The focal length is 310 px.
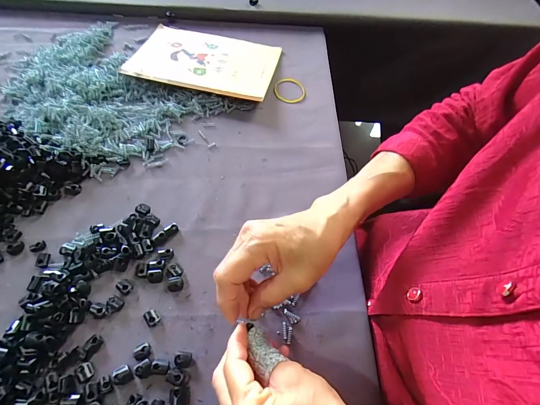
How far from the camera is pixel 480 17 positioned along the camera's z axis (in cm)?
62.9

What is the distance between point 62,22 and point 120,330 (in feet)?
1.701

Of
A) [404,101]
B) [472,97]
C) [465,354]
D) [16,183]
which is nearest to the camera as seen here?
[465,354]

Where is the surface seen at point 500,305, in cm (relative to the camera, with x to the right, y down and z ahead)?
(15.1, 6.7, 20.1)

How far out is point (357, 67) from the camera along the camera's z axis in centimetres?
58.4

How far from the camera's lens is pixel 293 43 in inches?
20.74

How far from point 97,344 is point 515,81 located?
435 mm

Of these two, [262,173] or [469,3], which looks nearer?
[262,173]

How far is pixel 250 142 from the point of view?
1.346 feet

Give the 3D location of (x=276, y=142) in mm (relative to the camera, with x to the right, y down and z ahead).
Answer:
(9, -80, 414)

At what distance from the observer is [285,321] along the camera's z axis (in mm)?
300

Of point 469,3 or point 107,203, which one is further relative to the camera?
point 469,3

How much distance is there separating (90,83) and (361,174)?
38.0cm

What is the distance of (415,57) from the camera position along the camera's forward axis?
578 mm

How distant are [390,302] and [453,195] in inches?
4.28

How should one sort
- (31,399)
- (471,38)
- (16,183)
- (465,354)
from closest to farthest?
1. (465,354)
2. (31,399)
3. (16,183)
4. (471,38)

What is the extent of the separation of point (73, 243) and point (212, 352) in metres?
0.187

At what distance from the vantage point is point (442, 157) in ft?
0.986

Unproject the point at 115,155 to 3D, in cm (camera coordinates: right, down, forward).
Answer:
(-19.2, -5.8, 38.2)

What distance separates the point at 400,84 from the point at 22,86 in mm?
647

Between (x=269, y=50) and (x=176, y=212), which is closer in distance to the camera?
(x=176, y=212)

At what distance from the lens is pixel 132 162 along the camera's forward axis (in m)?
0.383

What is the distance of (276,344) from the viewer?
0.954 ft
